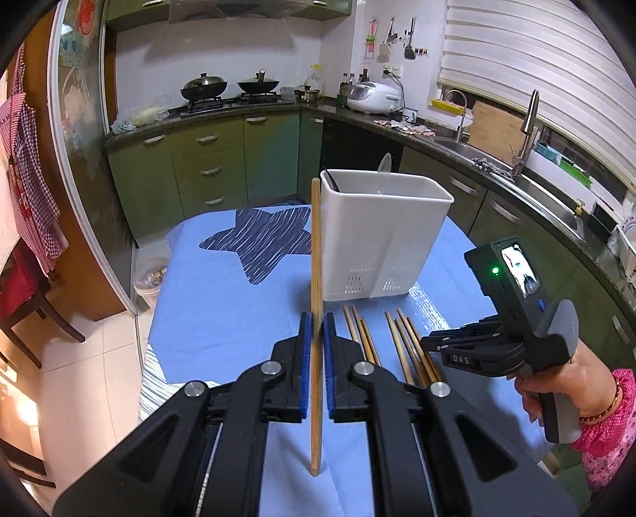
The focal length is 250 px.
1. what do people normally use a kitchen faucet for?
running water for washing and cooking
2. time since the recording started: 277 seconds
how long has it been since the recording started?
it's been 277 seconds since the recording started.
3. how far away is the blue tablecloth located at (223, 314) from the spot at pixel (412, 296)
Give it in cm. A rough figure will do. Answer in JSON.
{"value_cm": 27}
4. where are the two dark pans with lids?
they're sitting on the stove at the back of the kitchen.
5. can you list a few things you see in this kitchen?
chopsticks, white container, pans, stove, sink, faucet, cabinets
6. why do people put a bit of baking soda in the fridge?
it helps soak up bad smells.
